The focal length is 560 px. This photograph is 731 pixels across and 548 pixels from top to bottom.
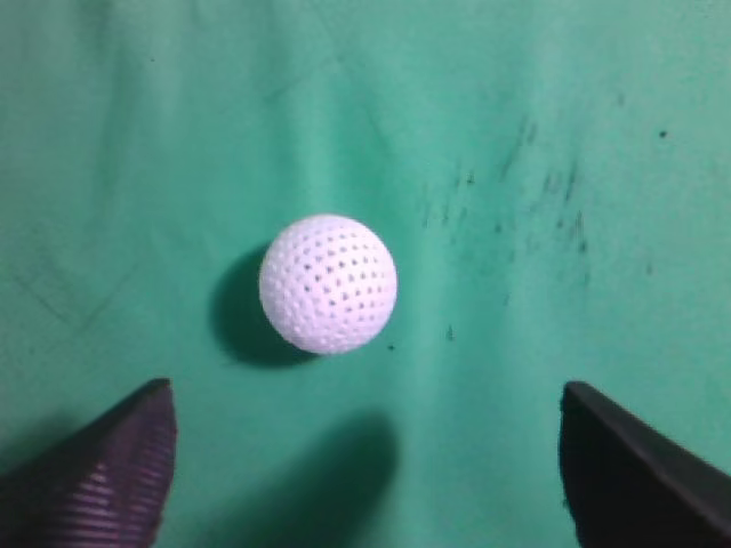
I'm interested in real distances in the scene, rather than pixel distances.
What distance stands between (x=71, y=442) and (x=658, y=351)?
0.173 meters

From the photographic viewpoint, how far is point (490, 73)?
190mm

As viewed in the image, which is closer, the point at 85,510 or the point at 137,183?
the point at 85,510

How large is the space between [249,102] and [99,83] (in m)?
0.052

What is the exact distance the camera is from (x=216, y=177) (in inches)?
7.54

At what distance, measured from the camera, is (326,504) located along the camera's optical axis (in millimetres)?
190

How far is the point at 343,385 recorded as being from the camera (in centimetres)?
19.0

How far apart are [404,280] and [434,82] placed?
0.222 feet

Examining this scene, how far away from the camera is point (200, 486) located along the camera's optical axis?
0.192 m

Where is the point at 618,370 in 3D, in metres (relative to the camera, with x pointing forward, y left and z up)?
(0.187, -0.083, -0.039)

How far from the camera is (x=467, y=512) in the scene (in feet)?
0.618

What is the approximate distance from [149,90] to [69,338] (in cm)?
8.9

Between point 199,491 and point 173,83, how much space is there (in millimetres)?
139

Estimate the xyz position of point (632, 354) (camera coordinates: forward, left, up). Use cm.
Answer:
(18.7, -8.8, -3.3)

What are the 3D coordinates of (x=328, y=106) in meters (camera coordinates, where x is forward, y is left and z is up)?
(0.191, 0.013, 0.050)

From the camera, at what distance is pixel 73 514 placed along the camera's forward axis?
3.07 inches

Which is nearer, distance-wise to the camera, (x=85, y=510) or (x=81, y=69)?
(x=85, y=510)

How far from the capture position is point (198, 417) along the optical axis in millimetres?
192

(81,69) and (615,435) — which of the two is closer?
(615,435)

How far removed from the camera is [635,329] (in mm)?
187

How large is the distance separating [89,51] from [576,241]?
0.581ft
